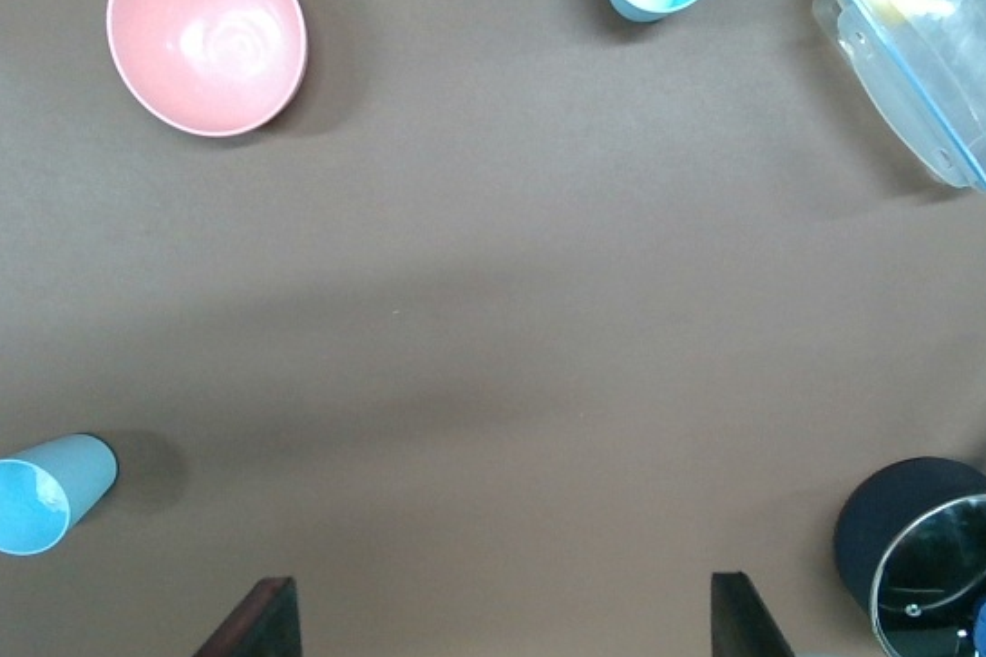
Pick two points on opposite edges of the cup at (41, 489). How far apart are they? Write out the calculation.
Physical span: about 7.4 cm
Opposite edges: (28, 450), (59, 539)
Span in the image = sqrt((59 - 28)^2 + (539 - 450)^2) = 94 px
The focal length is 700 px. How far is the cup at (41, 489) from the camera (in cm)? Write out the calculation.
Depth = focal length * physical span / span in the image = 700 * 7.4 / 94 = 55.1 cm
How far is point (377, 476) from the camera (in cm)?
60.9
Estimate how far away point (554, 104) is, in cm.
54.4
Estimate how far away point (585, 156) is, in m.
0.55
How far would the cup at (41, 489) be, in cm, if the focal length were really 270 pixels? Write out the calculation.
Depth = focal length * physical span / span in the image = 270 * 7.4 / 94 = 21.3 cm
